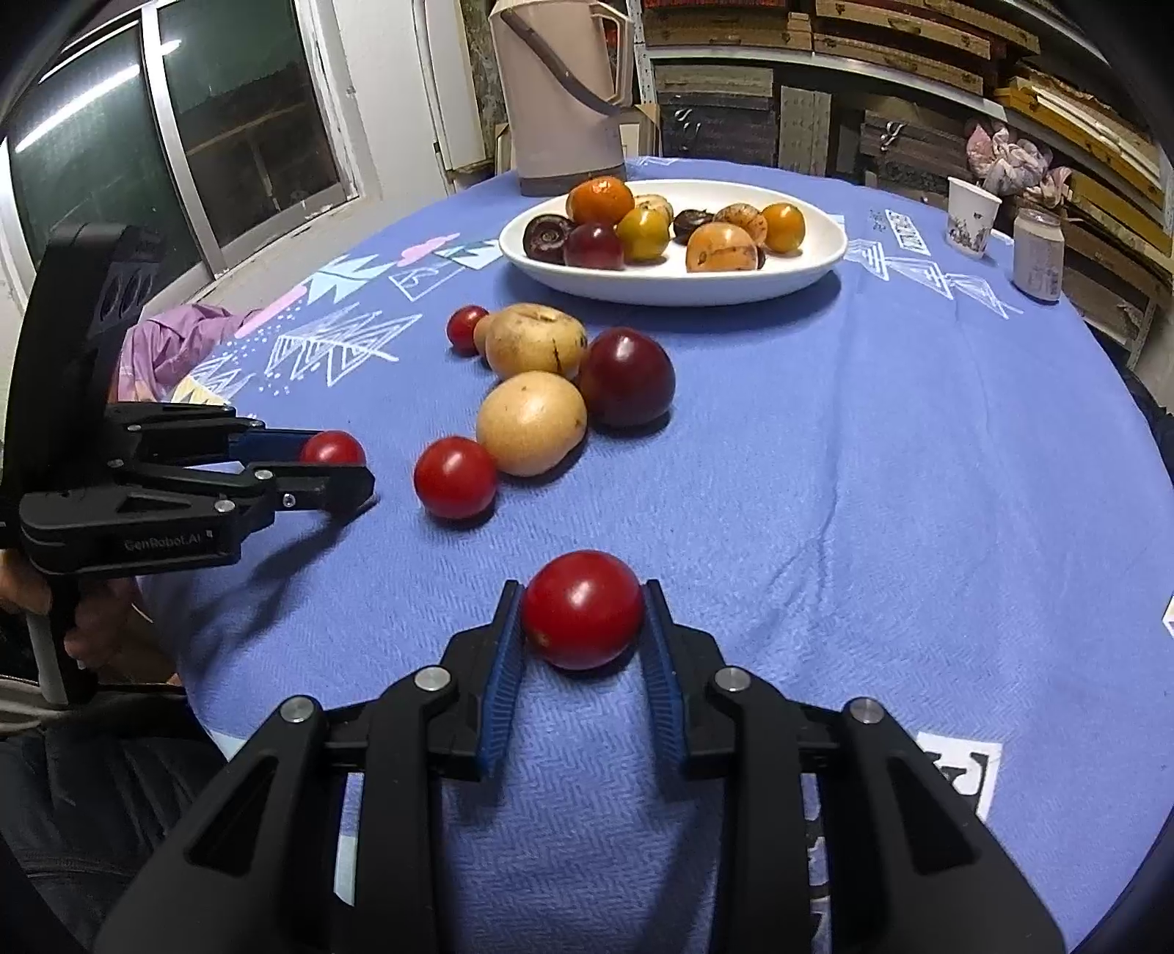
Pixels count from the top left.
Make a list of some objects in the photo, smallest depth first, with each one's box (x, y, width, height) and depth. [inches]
- yellow potato: [476, 371, 111, 106], 6.3 in
- yellow potato: [478, 304, 110, 75], 7.3 in
- white oval plate: [499, 180, 348, 127], 8.3 in
- yellow potato: [686, 222, 73, 50], 8.4 in
- yellow potato: [714, 203, 54, 44], 10.0 in
- yellow cherry tomato: [762, 203, 44, 51], 10.2 in
- yellow cherry tomato: [616, 208, 55, 55], 10.5 in

